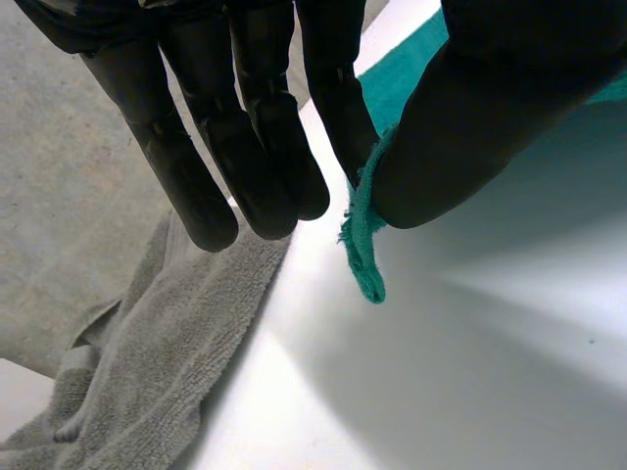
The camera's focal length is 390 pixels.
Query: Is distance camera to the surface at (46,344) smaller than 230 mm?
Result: No.
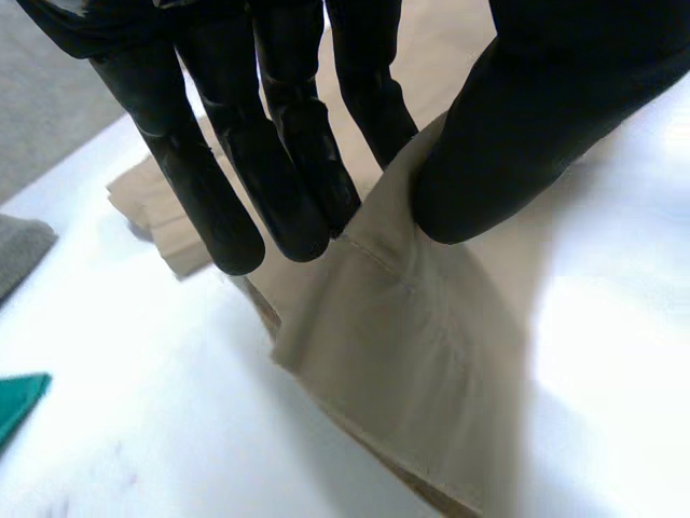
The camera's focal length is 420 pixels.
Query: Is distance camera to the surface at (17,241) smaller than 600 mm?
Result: Yes.
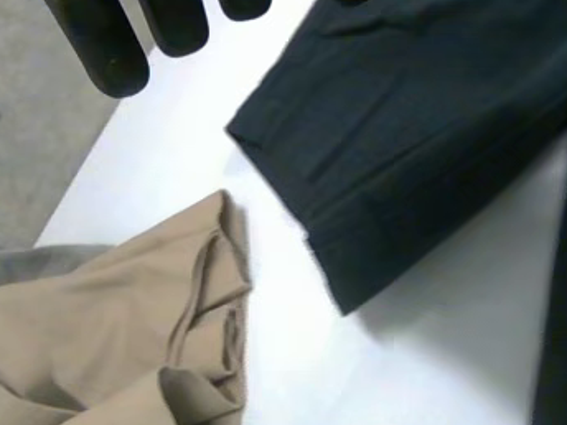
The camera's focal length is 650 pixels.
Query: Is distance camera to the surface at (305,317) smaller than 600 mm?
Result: Yes.
